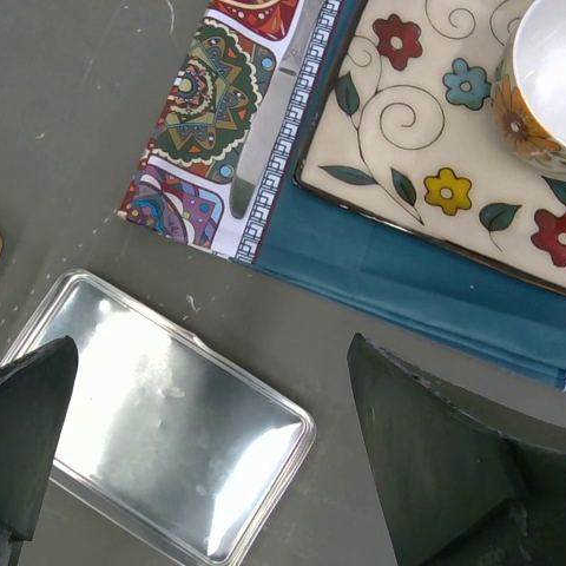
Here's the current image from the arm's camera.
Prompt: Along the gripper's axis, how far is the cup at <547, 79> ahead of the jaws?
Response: Roughly 220 millimeters

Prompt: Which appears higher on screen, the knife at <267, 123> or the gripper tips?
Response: The knife at <267, 123>

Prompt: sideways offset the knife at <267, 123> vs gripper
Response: Right 35 millimeters

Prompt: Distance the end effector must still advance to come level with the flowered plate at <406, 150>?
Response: Roughly 190 millimeters

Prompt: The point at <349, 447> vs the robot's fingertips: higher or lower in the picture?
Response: Lower

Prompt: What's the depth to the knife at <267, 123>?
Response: Roughly 322 millimeters

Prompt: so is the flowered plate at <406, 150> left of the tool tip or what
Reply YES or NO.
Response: NO

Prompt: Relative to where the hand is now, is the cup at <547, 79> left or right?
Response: Right

